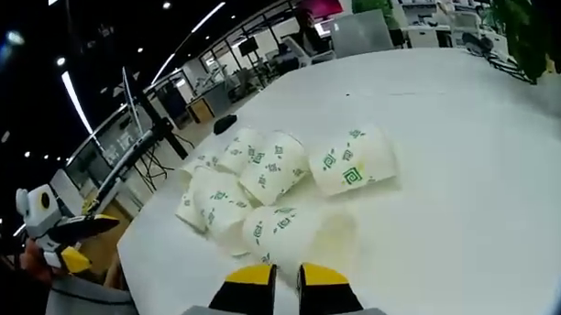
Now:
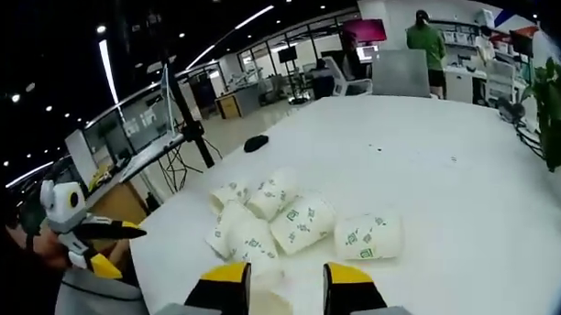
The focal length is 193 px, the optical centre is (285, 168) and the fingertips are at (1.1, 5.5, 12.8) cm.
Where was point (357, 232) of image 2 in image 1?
[334, 152]
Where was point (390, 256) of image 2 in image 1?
[384, 178]
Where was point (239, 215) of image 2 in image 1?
[205, 176]
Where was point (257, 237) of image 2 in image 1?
[223, 189]
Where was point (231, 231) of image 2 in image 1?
[197, 192]
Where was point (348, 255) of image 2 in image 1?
[330, 183]
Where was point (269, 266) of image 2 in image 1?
[240, 216]
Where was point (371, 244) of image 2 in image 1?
[354, 161]
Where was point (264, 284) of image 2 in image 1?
[235, 234]
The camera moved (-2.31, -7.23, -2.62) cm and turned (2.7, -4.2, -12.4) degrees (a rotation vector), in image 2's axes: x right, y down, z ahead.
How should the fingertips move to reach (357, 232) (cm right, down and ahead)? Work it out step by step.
In image 1: (334, 152)
Lens distortion: too large to triangulate
Estimated depth: about 21.4 cm
Right of the camera: about 8.8 cm
Down from the camera: about 7.8 cm
Offset = (right, down, depth) - fingertips = (8.8, 7.8, 21.4) - (1.1, 5.5, 12.8) = (7.7, 2.3, 8.6) cm
Between the fingers? no
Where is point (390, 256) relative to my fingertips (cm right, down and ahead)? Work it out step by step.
In image 1: (384, 178)
Lens distortion: too large to triangulate
Estimated depth: about 19.6 cm
Right of the camera: about 13.1 cm
Down from the camera: about 11.0 cm
Offset = (right, down, depth) - fingertips = (13.1, 11.0, 19.6) - (1.1, 5.5, 12.8) = (12.0, 5.5, 6.8) cm
Between the fingers? no
